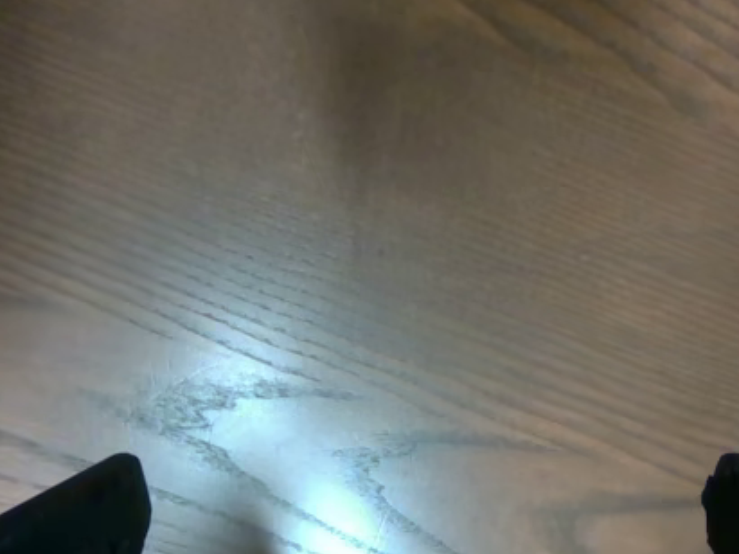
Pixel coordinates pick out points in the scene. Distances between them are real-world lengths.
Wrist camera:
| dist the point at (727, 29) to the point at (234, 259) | 26.2 centimetres |
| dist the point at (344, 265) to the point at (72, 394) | 14.0 centimetres |
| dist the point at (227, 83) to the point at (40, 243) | 11.0 centimetres |
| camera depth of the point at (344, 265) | 27.9 centimetres |
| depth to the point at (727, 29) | 26.9 centimetres |
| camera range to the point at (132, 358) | 28.2 centimetres |
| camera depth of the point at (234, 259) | 27.7 centimetres |
